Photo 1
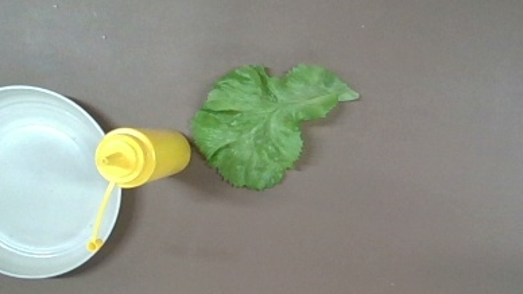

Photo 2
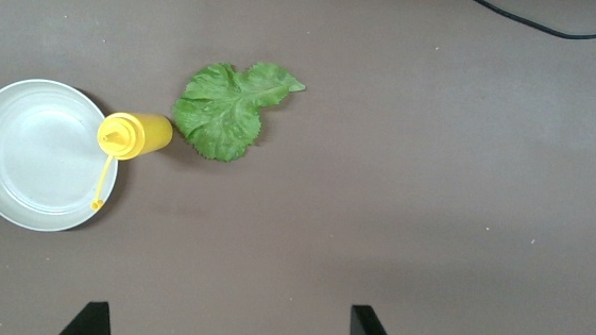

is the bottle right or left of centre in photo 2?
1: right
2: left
2
